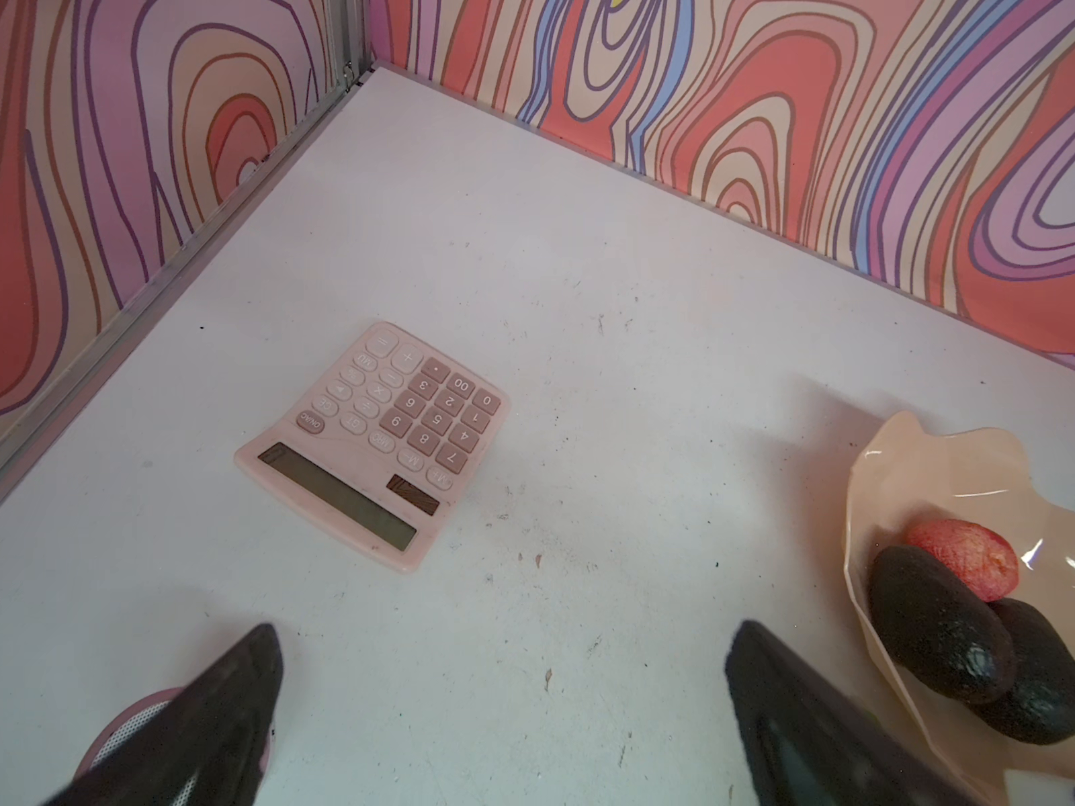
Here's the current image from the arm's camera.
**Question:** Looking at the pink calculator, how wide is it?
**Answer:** My estimate is 11.9 cm.

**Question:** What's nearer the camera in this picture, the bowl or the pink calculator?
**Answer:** The pink calculator is closer to the camera.

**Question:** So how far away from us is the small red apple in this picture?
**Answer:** 31.6 cm or so.

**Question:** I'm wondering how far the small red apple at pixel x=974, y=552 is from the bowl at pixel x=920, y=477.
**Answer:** I'd say 6.2 cm.

